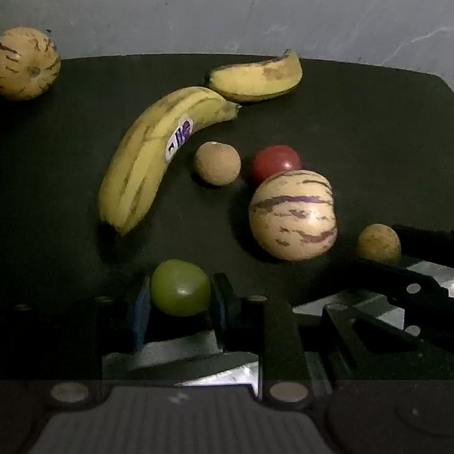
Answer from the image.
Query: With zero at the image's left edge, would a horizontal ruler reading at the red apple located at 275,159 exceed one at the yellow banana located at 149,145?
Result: yes
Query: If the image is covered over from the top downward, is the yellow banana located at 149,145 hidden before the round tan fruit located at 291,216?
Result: yes
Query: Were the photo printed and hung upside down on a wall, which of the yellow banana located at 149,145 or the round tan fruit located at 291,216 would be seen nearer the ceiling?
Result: the round tan fruit
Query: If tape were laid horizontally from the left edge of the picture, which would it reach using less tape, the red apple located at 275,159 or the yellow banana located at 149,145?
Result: the yellow banana
